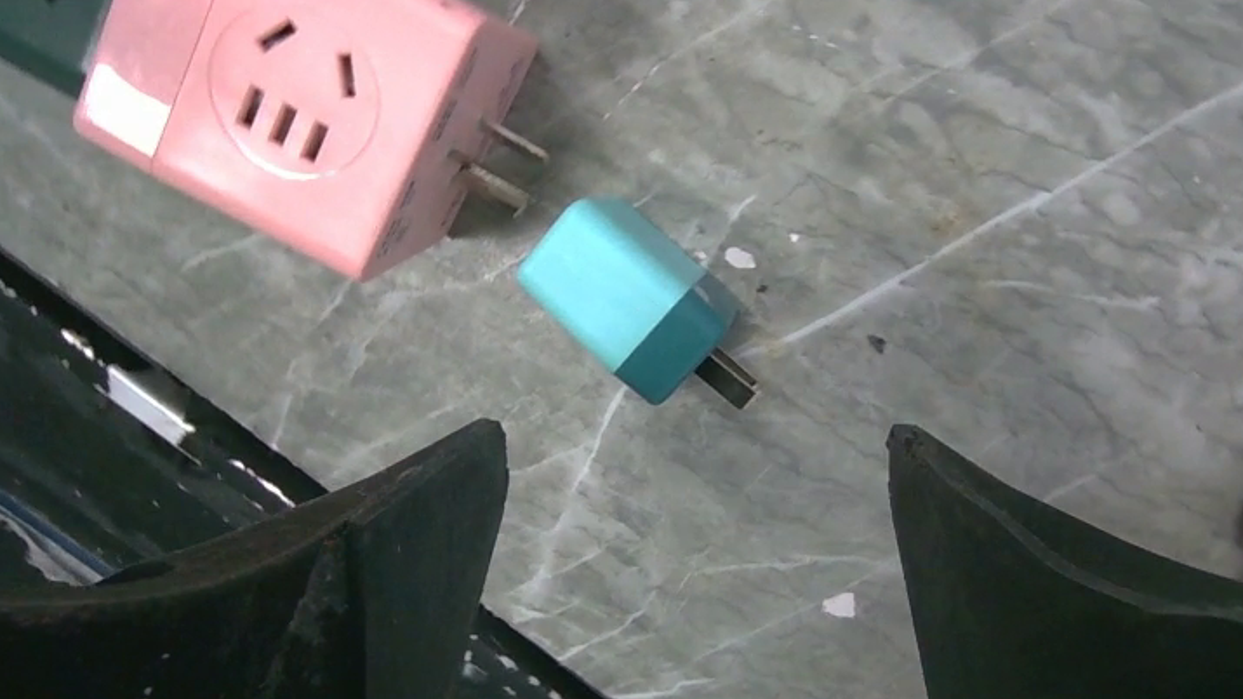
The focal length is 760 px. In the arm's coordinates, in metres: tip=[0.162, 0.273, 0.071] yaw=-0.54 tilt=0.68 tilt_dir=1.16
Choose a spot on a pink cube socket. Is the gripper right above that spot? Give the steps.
Pink cube socket: pixel (301, 80)
Where the gripper would land: (720, 382)
Offset right in the image ≈ -0.073 m
Offset up in the image ≈ 0.068 m
Image right, in the arm's axes = (cos(yaw), sin(yaw)) = (cos(-0.54), sin(-0.54)) = (0.858, -0.514)
Image up, in the arm's axes = (-sin(yaw), cos(yaw)) = (0.514, 0.858)
Move = offset right × image right + offset up × image up = -0.073 × (0.858, -0.514) + 0.068 × (0.514, 0.858) = (-0.028, 0.096) m
New position = tip + move = (0.162, 0.273) + (-0.028, 0.096) = (0.134, 0.369) m
Length of the move = √((-0.028)² + 0.096²) = 0.100 m
Lined up (within 0.02 m)? 0.100 ≥ 0.02, so no
